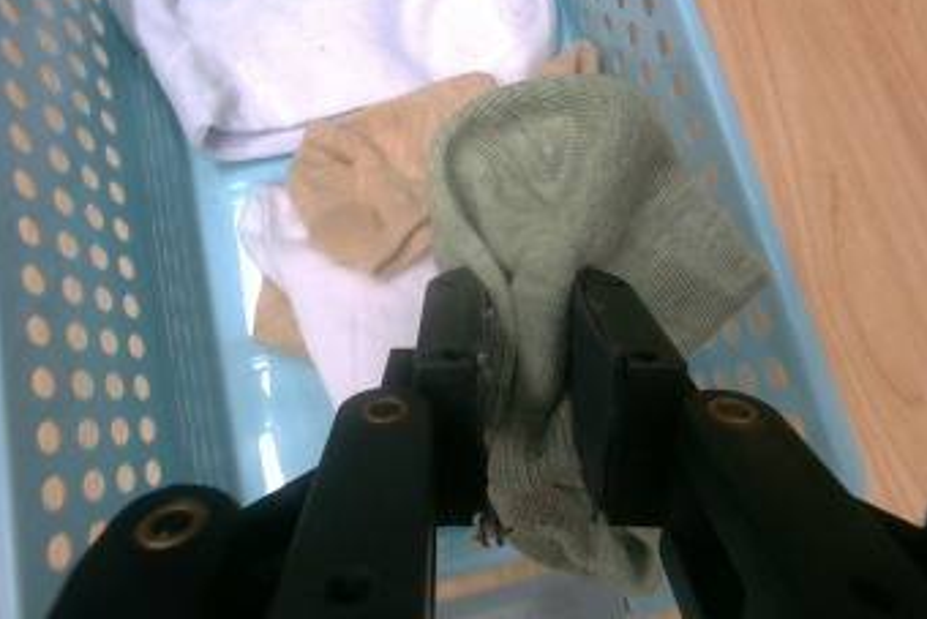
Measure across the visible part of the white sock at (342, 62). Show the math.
Real span ~ 15.9 cm
Edge pixels: (151, 62), (541, 62)
Apparent span = 541 - 151 = 390 px
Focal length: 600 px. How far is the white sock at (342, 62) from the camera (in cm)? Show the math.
Depth = focal length * real span / apparent span = 600 * 15.9 / 390 = 24.5 cm
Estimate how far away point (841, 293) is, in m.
0.239
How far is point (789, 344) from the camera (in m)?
0.156
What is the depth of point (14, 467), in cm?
14.8
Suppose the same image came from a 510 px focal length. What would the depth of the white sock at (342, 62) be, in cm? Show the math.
Depth = focal length * real span / apparent span = 510 * 15.9 / 390 = 20.8 cm
